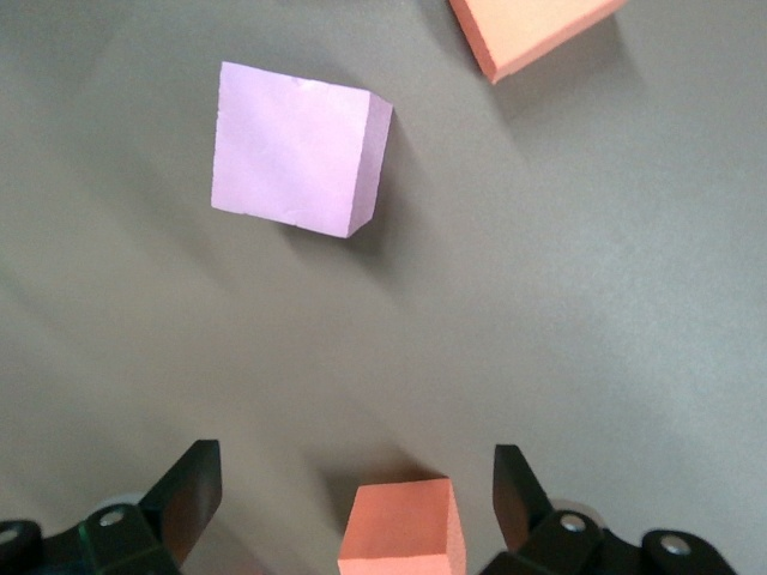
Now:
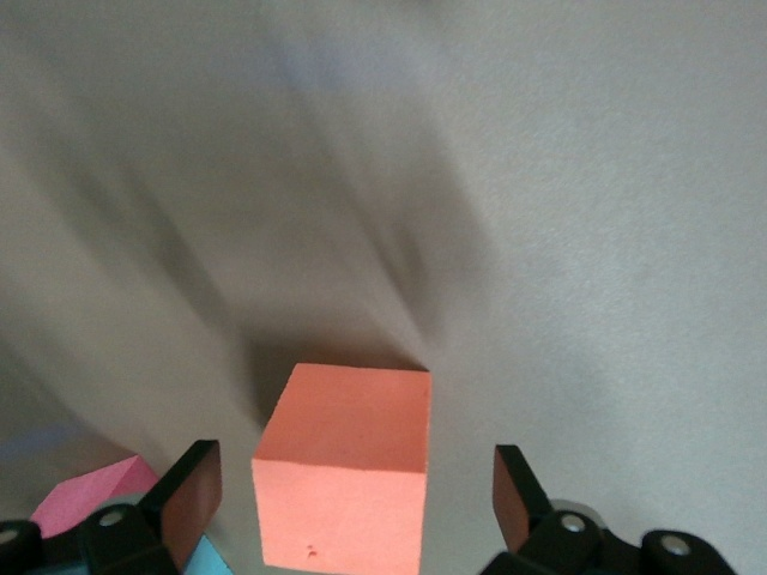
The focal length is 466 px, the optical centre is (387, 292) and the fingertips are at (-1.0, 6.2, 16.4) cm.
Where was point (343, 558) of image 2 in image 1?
out of view
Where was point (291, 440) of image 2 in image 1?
[361, 543]
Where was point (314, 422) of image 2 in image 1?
[374, 528]
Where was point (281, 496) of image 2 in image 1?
out of view
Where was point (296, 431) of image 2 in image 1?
[363, 537]
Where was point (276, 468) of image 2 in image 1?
[353, 564]
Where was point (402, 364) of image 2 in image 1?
[429, 475]
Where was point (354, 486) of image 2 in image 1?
[402, 570]
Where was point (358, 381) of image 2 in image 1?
[401, 493]
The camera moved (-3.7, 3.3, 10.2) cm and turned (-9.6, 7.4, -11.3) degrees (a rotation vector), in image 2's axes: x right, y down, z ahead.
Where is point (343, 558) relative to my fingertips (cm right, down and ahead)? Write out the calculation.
In image 1: out of view, so can't triangulate
Estimated depth ≈ 17.5 cm
Right of the camera = (x − centre x) × depth ÷ focal length = (343 − 387) × 17.5 ÷ 466 = -1.7 cm
Down from the camera = (y − centre y) × depth ÷ focal length = (558 − 292) × 17.5 ÷ 466 = 10.0 cm
Offset = (right, down, depth) − fingertips = (-1.7, 10.0, 17.5) − (-1.0, 6.2, 16.4) = (-0.7, 3.8, 1.1) cm
If I closed now, would that point be between the fingertips? no
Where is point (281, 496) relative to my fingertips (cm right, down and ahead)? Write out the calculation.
In image 1: out of view, so can't triangulate
Estimated depth ≈ 16.4 cm
Right of the camera = (x − centre x) × depth ÷ focal length = (281 − 387) × 16.4 ÷ 466 = -3.7 cm
Down from the camera = (y − centre y) × depth ÷ focal length = (496 − 292) × 16.4 ÷ 466 = 7.2 cm
Offset = (right, down, depth) − fingertips = (-3.7, 7.2, 16.4) − (-1.0, 6.2, 16.4) = (-2.7, 1.0, 0.0) cm
If I closed now, would that point be between the fingertips? maybe
